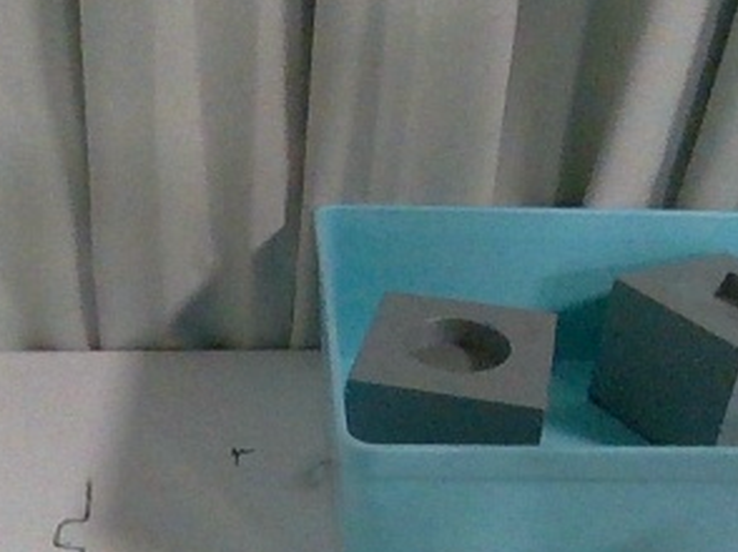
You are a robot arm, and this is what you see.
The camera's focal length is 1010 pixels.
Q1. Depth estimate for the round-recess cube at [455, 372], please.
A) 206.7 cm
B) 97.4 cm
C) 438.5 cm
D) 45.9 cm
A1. D

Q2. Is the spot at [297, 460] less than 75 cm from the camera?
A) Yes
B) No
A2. A

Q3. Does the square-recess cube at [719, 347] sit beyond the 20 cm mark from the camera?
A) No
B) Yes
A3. B

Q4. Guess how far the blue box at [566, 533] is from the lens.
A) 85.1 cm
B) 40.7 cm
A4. B

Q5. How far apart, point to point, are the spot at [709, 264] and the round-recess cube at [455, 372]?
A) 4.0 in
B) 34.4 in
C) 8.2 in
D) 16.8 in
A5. C

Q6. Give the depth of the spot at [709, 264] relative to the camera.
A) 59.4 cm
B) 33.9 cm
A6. A

